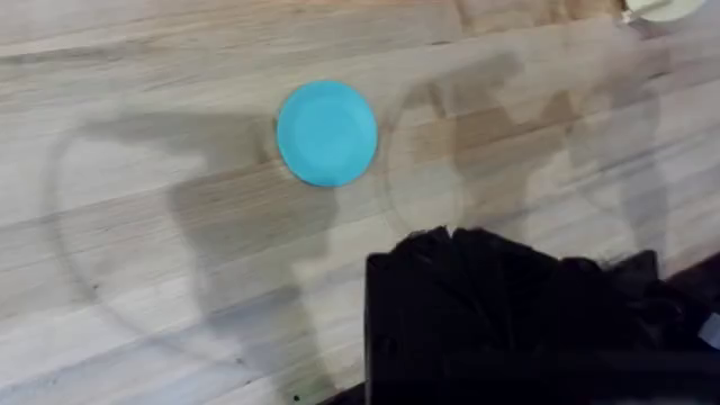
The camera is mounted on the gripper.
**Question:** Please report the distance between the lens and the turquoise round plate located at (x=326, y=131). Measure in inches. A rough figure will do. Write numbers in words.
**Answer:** eighteen inches

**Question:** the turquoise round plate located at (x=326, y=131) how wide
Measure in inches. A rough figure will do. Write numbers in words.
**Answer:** four inches

